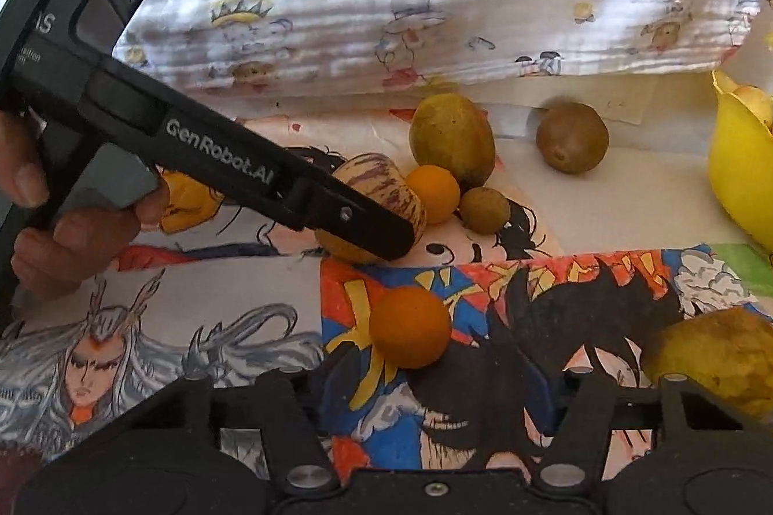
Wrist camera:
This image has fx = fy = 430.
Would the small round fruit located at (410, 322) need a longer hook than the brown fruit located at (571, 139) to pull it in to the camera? No.
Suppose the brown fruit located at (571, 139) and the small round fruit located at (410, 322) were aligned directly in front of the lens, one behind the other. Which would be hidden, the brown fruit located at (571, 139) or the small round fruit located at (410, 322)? The brown fruit.
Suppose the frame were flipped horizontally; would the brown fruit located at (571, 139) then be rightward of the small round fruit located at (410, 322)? No.
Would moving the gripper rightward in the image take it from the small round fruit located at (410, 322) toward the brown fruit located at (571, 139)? Yes.
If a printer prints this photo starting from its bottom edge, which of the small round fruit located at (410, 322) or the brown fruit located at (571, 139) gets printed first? The small round fruit.
